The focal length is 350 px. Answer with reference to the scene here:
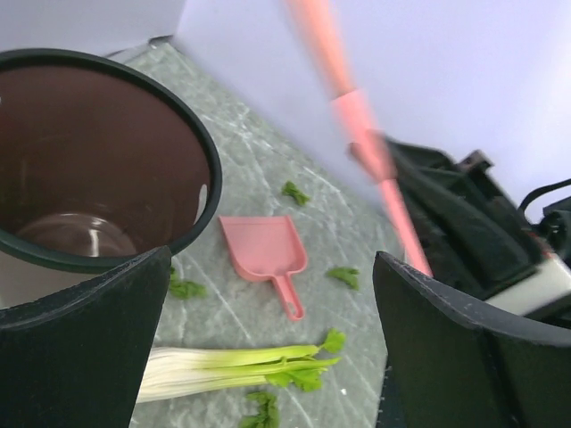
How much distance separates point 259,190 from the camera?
669 millimetres

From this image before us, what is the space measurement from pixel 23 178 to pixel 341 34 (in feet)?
1.855

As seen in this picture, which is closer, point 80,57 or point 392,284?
point 392,284

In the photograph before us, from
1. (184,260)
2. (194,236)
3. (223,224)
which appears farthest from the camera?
(223,224)

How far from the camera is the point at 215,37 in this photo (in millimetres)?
737

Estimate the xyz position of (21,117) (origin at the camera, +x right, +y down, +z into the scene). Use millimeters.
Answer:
(-226, -85, 297)

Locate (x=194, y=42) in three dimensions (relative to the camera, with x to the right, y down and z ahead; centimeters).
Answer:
(-19.6, -38.2, 76.0)

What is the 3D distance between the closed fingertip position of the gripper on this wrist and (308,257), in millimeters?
511

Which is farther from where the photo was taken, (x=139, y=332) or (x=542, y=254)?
(x=542, y=254)

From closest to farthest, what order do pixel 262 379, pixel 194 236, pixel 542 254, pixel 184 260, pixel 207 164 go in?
pixel 542 254, pixel 194 236, pixel 207 164, pixel 262 379, pixel 184 260

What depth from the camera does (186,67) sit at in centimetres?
73.0

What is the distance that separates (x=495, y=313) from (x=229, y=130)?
67.3cm

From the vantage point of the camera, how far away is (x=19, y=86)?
0.273 metres

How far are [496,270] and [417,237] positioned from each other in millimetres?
48

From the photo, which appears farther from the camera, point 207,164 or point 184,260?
point 184,260

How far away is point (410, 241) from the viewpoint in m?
0.213

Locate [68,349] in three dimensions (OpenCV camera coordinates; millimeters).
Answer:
(-50, 31, 80)

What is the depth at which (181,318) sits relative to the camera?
47.7cm

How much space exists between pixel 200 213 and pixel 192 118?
0.093 metres

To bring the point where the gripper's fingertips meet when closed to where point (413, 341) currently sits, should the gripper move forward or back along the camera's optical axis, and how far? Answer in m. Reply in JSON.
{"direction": "back", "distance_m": 0.048}

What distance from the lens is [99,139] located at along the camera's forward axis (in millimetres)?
356

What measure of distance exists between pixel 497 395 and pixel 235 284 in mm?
502

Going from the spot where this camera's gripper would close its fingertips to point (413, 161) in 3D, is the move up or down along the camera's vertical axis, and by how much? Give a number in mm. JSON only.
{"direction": "up", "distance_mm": 55}

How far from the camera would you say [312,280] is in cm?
63.3

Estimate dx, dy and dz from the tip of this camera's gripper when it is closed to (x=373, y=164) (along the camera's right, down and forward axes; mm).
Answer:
(47, -42, 12)

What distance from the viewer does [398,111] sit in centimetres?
71.1

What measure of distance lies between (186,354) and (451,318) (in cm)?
40.3
